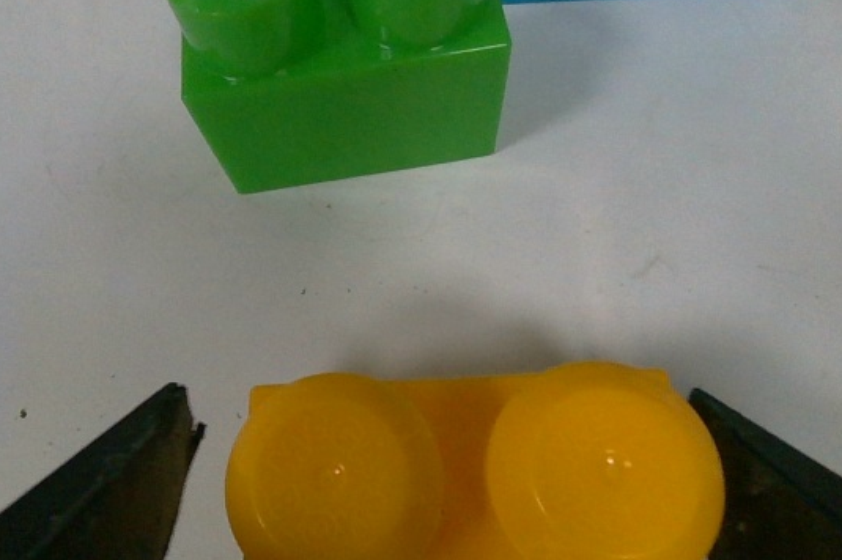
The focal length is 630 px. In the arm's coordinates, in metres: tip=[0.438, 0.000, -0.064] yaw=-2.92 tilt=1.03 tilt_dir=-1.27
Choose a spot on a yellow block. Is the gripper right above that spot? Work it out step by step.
Yellow block: at (472, 488)
Where the gripper would land: (431, 406)
Gap right in the picture ≈ 0.005 m
Gap up in the picture ≈ -0.015 m
Picture right, in the arm's axes = (cos(yaw), sin(yaw)) = (cos(-2.92), sin(-2.92)) = (-0.976, -0.220)
Picture up, in the arm's axes = (-sin(yaw), cos(yaw)) = (0.220, -0.976)
Move = gap right × picture right + gap up × picture up = 0.005 × (-0.976, -0.220) + (-0.015) × (0.220, -0.976) = (-0.008, 0.014) m
Goal = tip + move = (0.438, 0.000) + (-0.008, 0.014) = (0.430, 0.014) m
Distance to move = √((-0.008)² + 0.014²) = 0.016 m
Lined up (within 0.02 m)? 0.016 < 0.02, so yes
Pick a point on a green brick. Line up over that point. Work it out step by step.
Green brick: at (343, 57)
Where the gripper would land: (431, 406)
Gap right in the picture ≈ -0.013 m
Gap up in the picture ≈ 0.059 m
Picture right, in the arm's axes = (cos(yaw), sin(yaw)) = (cos(-2.92), sin(-2.92)) = (-0.976, -0.220)
Picture up, in the arm's axes = (-sin(yaw), cos(yaw)) = (0.220, -0.976)
Move = gap right × picture right + gap up × picture up = -0.013 × (-0.976, -0.220) + 0.059 × (0.220, -0.976) = (0.026, -0.055) m
Goal = tip + move = (0.438, 0.000) + (0.026, -0.055) = (0.464, -0.055) m
Distance to move = √(0.026² + (-0.055)²) = 0.061 m
Already lined up (within 0.02 m)? 0.061 ≥ 0.02, so no
